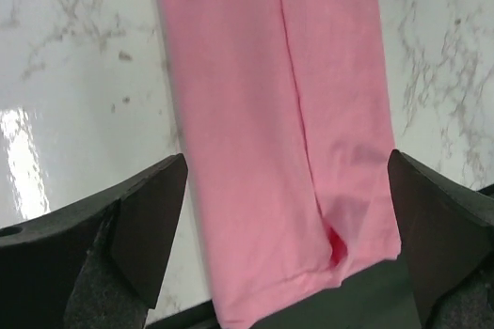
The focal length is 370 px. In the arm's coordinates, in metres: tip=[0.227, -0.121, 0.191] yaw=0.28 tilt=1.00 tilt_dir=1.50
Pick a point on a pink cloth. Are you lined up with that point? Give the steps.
Pink cloth: pixel (272, 25)
Going straight down, the gripper lands at: (186, 142)
Error right in the picture ≈ 0.078 m
Error up in the picture ≈ 0.108 m
Picture right, in the arm's axes = (cos(yaw), sin(yaw)) = (cos(0.28), sin(0.28)) = (0.961, 0.276)
Picture up, in the arm's axes = (-sin(yaw), cos(yaw)) = (-0.276, 0.961)
Move = error right * picture right + error up * picture up = 0.078 * (0.961, 0.276) + 0.108 * (-0.276, 0.961) = (0.045, 0.125) m
New position = tip + move = (0.227, -0.121) + (0.045, 0.125) = (0.272, 0.004) m
Distance to move = sqrt(0.045^2 + 0.125^2) = 0.133 m
Lined up (within 0.02 m)? 0.133 >= 0.02, so no
